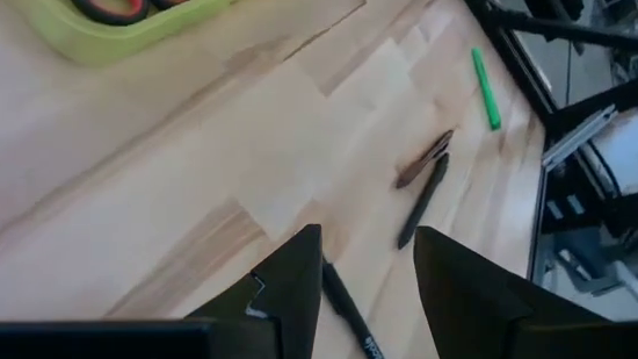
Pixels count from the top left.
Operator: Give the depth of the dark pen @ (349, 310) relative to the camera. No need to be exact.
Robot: Roughly 25 centimeters from the viewpoint.
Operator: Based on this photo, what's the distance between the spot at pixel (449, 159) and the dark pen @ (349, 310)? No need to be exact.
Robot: Approximately 23 centimeters.
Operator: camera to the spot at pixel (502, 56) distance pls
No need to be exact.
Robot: Its depth is about 61 centimeters.
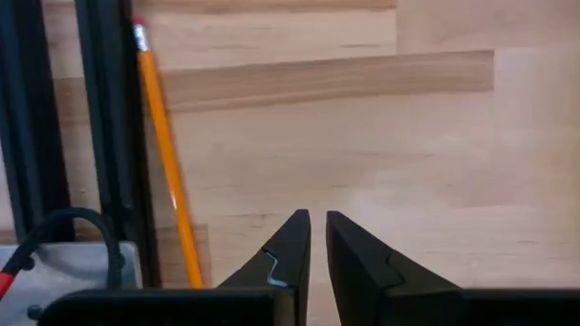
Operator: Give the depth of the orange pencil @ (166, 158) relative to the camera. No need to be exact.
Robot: Roughly 19 centimeters from the viewpoint.
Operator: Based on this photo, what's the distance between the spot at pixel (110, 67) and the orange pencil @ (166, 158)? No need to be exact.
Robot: Approximately 6 centimeters.
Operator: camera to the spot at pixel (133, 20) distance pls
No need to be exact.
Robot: Its depth is about 18 centimeters.
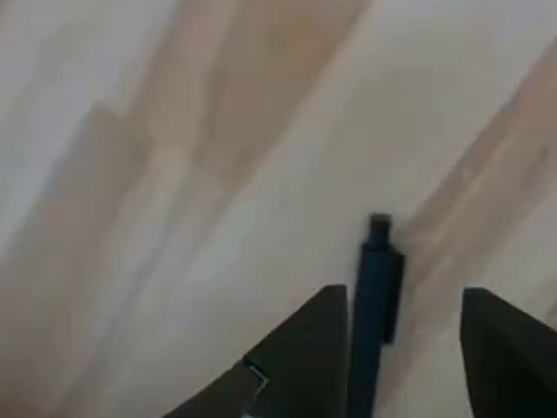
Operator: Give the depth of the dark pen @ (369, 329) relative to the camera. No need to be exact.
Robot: Roughly 14 centimeters from the viewpoint.
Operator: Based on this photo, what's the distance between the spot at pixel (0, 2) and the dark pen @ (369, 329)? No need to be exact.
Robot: Approximately 10 centimeters.
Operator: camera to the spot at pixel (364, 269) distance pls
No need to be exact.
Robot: Its depth is about 13 centimeters.
